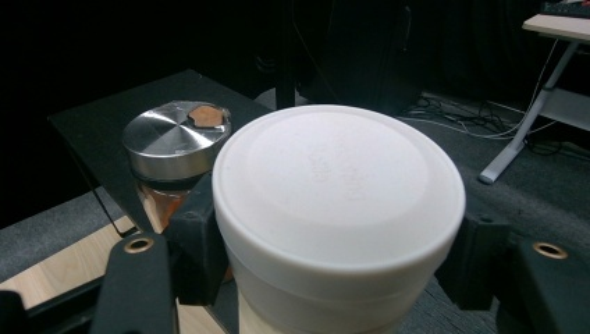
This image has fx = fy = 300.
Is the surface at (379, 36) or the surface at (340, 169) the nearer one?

the surface at (340, 169)

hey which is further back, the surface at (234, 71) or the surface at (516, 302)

the surface at (234, 71)

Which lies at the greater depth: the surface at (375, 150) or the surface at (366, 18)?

the surface at (366, 18)

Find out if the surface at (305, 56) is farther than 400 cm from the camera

no

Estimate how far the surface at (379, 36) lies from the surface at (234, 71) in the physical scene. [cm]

78 cm

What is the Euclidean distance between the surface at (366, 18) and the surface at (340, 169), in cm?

168 cm

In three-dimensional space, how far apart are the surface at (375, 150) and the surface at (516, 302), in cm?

5 cm

